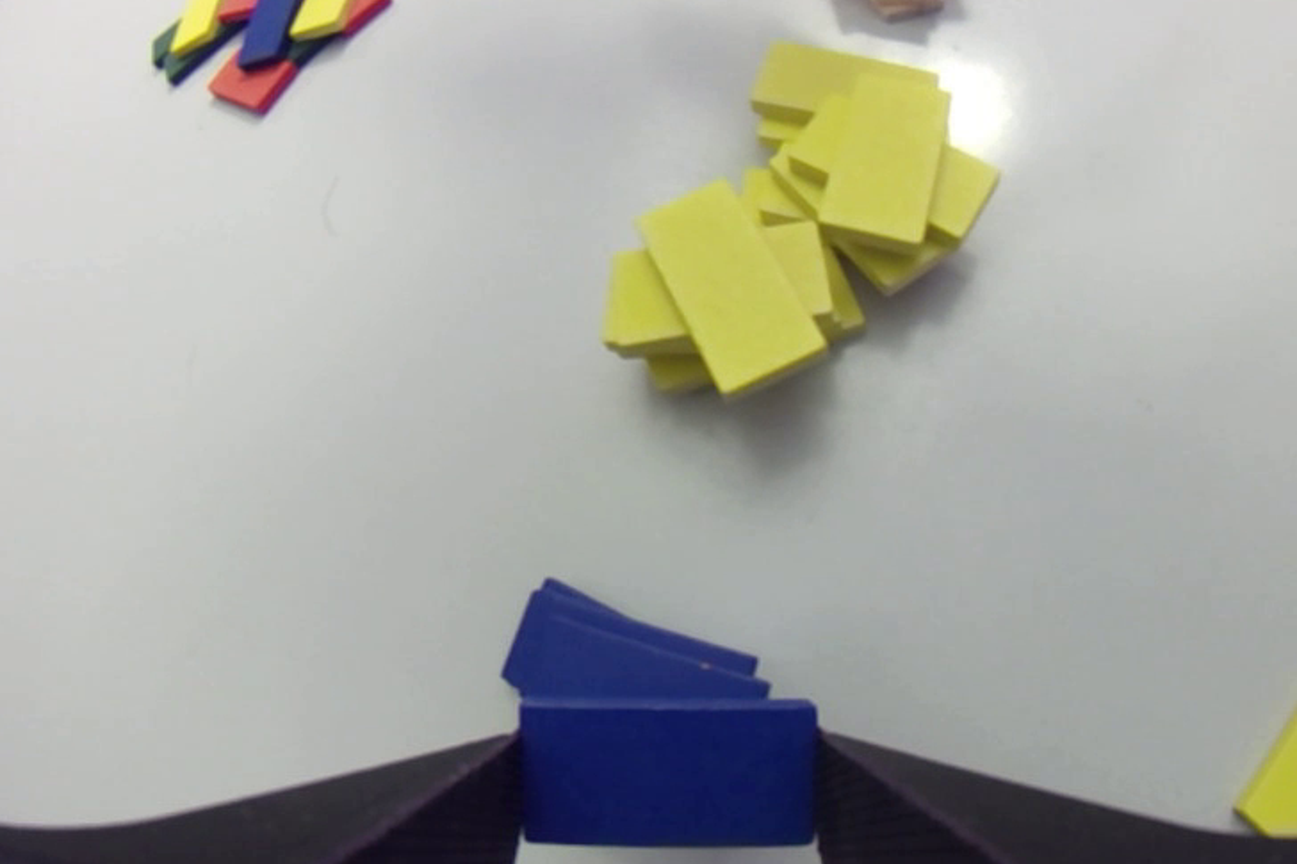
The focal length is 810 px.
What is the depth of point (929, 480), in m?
0.165
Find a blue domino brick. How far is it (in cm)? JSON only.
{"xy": [647, 772], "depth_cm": 13.8}
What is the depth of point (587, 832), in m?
0.138
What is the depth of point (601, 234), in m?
0.192
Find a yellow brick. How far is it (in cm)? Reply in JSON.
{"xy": [734, 294], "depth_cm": 14.4}
